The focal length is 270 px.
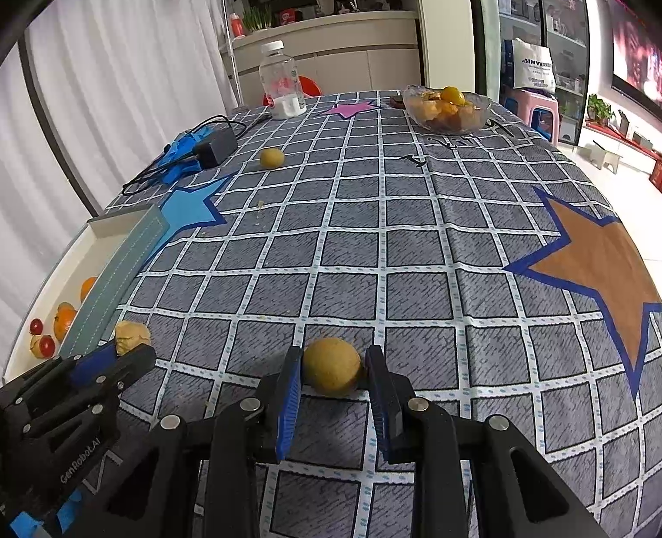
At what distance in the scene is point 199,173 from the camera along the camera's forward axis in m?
0.350

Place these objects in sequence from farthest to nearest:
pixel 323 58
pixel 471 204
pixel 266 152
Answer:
pixel 323 58 → pixel 266 152 → pixel 471 204

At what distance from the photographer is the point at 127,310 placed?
186 mm

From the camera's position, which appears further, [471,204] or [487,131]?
[487,131]

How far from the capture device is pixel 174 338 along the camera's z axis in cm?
15.7

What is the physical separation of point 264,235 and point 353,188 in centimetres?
9.0

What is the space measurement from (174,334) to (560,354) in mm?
243

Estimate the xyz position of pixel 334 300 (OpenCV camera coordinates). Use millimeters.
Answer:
(2, 18, 156)

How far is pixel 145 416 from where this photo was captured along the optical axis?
12.0cm

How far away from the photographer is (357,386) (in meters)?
0.110

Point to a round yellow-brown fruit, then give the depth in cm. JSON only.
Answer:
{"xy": [332, 365], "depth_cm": 10.3}

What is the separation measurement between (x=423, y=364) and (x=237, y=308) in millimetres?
116

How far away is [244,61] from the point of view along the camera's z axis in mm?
1163

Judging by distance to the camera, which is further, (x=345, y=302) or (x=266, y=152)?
(x=266, y=152)

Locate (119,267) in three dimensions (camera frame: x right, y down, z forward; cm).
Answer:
(-19.9, -0.4, 19.6)

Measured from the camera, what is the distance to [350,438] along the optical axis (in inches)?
4.06

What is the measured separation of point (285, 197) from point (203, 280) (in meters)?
0.108

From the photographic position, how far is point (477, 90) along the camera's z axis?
1075mm
